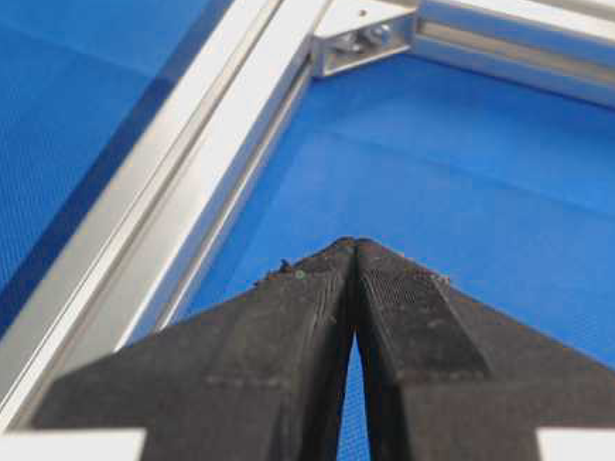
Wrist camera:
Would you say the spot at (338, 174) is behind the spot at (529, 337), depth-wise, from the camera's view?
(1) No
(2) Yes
(2) Yes

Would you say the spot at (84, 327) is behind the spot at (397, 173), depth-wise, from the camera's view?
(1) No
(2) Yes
(1) No

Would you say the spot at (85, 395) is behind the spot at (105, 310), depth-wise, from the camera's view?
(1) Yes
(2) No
(2) No

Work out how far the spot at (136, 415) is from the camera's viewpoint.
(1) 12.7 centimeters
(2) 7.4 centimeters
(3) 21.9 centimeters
(2) 7.4 centimeters

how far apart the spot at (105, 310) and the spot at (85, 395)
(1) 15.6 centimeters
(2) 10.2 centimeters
(1) 15.6 centimeters

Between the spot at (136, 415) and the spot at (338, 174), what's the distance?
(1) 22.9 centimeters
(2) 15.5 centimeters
(1) 22.9 centimeters

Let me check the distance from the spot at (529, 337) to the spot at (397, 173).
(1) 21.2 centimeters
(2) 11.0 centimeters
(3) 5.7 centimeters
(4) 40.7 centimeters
(1) 21.2 centimeters

